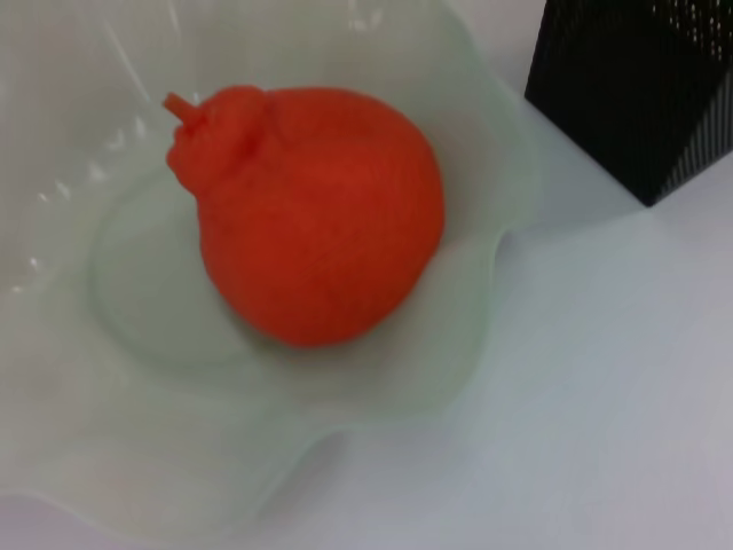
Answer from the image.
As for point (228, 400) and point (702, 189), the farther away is point (702, 189).
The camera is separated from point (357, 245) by twenty centimetres.
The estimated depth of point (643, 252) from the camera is twenty-six centimetres.
